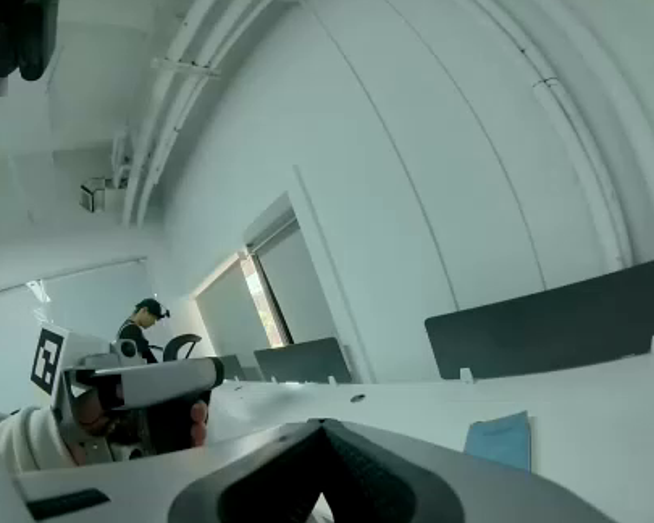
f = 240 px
Question: Tell me the distance from the viewpoint to the surface at (x=152, y=310). Give it in meters. Digits only.
Answer: 1.58

Question: In this picture, how far from the camera is the surface at (x=239, y=92), in meters? Digits only.
Answer: 1.42

Question: Please verify whether the lens is less than 2.2 m from the person.
Answer: yes

